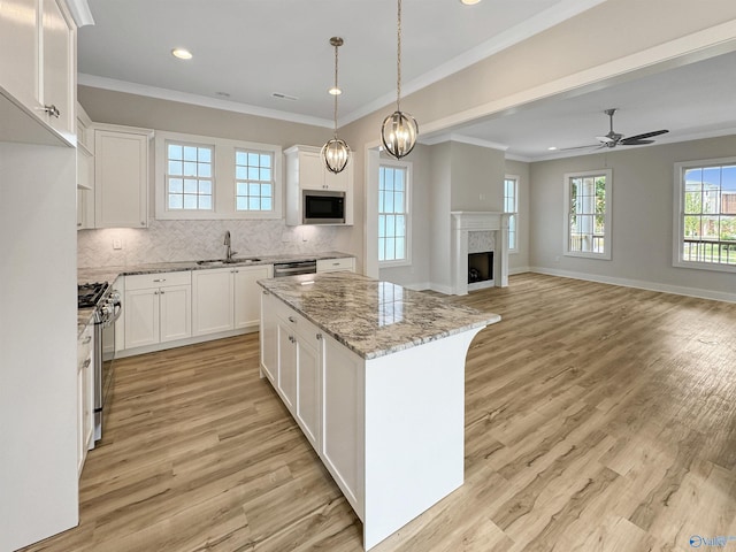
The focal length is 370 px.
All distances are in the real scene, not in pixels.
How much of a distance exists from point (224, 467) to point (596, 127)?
288 inches

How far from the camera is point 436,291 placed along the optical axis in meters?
7.29

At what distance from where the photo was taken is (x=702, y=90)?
454 cm

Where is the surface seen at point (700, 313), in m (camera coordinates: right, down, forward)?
(5.09, 0.57, 5.62)

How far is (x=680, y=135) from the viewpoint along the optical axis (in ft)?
22.1

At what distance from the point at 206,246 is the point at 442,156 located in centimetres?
457

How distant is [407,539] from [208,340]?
3.45 metres

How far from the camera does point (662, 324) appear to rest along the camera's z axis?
498cm

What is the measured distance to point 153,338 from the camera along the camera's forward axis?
3.94 metres

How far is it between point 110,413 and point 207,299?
5.52 ft

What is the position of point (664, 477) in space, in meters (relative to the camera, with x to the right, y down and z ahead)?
(1.62, 1.11, 2.01)

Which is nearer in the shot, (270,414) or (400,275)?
(270,414)

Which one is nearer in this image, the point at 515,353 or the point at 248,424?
the point at 248,424

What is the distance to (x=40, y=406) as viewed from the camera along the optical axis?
1.59 metres

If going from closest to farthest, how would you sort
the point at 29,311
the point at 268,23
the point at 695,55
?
the point at 29,311 < the point at 695,55 < the point at 268,23

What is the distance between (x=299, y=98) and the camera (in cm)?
471

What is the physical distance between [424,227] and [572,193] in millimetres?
4144

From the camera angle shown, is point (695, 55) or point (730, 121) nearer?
point (695, 55)

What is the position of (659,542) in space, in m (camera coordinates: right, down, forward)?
(1.28, 1.17, 1.61)

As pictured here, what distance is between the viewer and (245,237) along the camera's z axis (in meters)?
5.06

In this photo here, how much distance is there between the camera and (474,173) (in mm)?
7270

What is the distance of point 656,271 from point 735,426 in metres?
6.00

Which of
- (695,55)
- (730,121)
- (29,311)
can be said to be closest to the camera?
(29,311)
